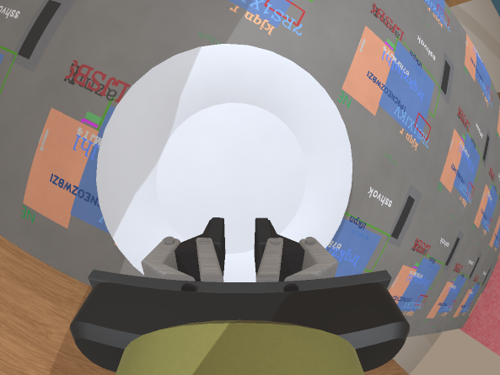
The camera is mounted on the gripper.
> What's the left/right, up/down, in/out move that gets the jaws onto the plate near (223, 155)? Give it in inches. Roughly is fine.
1 inch to the left, 0 inches up, 5 inches forward
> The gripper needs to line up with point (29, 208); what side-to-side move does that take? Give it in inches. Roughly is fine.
9 inches to the left
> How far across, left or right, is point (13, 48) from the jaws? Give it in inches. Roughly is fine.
10 inches to the left
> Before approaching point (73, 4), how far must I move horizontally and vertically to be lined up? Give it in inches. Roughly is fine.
7 inches to the left, 7 inches up
